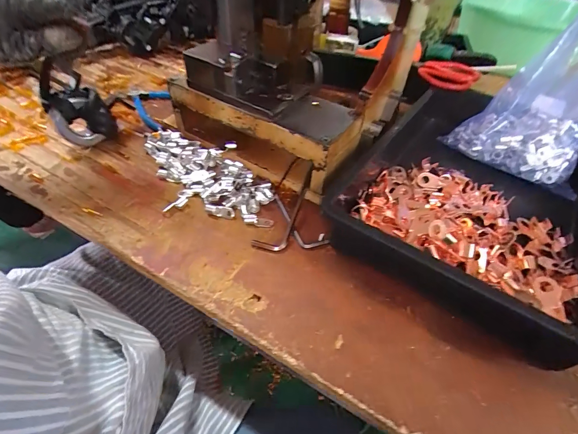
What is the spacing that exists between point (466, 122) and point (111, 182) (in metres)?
0.493

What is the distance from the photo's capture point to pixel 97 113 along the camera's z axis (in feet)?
1.378

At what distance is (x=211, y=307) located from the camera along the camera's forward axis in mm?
282

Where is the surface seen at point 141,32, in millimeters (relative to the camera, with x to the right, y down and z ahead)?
(-302, -377, 633)

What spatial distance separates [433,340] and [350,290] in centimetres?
8.1

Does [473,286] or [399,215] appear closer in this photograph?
[473,286]

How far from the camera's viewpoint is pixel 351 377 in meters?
0.246

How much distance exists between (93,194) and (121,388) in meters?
0.218

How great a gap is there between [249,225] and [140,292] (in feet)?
0.843

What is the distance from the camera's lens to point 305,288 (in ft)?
0.977

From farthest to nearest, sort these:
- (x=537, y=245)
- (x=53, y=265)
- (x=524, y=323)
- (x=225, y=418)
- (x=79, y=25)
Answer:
(x=53, y=265) → (x=225, y=418) → (x=537, y=245) → (x=79, y=25) → (x=524, y=323)

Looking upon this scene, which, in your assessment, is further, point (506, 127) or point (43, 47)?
point (506, 127)

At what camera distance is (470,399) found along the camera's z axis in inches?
9.35

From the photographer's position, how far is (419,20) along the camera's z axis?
357mm

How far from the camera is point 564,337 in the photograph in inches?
8.22

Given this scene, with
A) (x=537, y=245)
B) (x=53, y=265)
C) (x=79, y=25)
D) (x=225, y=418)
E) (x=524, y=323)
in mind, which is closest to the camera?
(x=524, y=323)

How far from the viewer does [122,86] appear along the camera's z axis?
1.904ft

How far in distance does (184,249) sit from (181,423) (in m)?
0.193

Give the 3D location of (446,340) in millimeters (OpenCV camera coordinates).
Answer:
(136, 107, 269)

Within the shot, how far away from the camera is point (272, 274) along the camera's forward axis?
1.010 ft

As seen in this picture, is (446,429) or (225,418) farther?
(225,418)

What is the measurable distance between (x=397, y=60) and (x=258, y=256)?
0.303m

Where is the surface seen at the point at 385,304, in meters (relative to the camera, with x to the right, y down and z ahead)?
(0.090, 0.082, 0.291)
